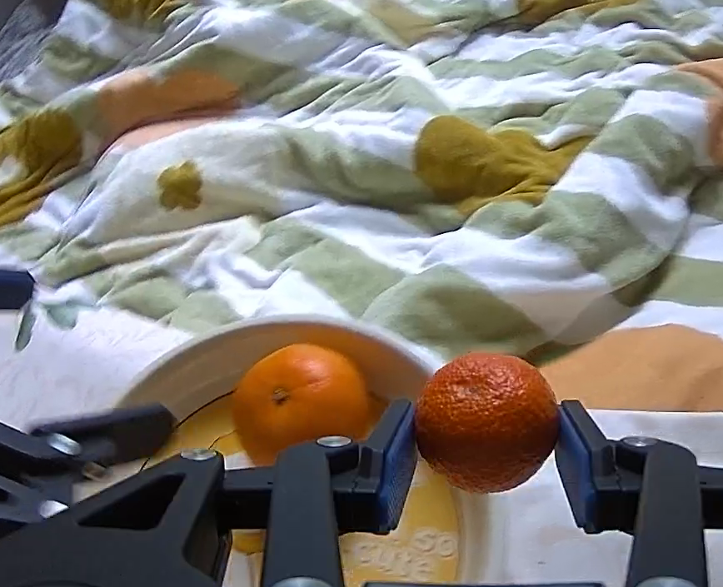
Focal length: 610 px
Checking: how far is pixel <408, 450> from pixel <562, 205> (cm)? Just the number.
41.1
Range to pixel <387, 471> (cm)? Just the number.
10.7
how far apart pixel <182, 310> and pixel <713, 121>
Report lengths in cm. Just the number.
58.4
